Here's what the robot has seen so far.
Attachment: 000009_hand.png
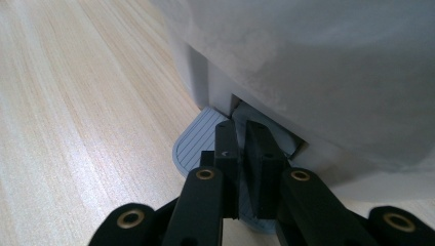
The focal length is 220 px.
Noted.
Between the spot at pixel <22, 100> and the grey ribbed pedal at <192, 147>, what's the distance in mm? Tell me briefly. 115 mm
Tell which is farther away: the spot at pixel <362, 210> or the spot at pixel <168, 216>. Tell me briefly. I think the spot at pixel <362, 210>.
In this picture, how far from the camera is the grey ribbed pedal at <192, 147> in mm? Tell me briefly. 99 mm from the camera.
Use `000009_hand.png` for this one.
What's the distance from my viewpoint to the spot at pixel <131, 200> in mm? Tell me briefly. The spot at pixel <131, 200> sits about 112 mm away.
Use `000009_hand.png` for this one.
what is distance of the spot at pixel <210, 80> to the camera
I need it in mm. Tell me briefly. I'd say 104 mm.
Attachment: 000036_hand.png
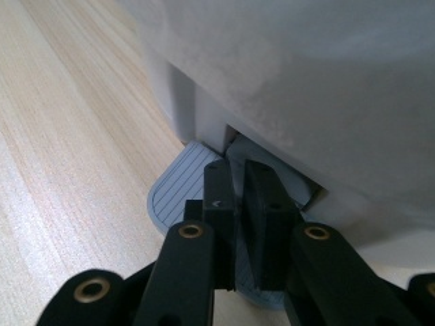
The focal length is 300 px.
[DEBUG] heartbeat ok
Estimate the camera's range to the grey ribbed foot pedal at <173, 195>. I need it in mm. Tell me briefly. Depth: 95 mm.
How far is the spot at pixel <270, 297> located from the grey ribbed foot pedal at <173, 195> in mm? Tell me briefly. Around 43 mm, point to point.
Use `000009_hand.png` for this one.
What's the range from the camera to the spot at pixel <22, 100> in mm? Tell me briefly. The depth is 134 mm.
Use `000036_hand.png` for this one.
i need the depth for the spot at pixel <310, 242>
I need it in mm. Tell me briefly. I'd estimate 64 mm.
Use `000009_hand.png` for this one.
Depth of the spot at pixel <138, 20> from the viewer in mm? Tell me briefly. Depth: 168 mm.
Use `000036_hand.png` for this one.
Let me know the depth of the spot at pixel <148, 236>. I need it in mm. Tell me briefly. The camera is 117 mm from the spot at pixel <148, 236>.
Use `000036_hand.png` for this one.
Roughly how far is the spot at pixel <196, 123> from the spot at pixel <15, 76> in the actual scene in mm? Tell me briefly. Estimated: 110 mm.
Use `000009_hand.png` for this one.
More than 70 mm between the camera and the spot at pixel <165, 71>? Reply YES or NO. YES
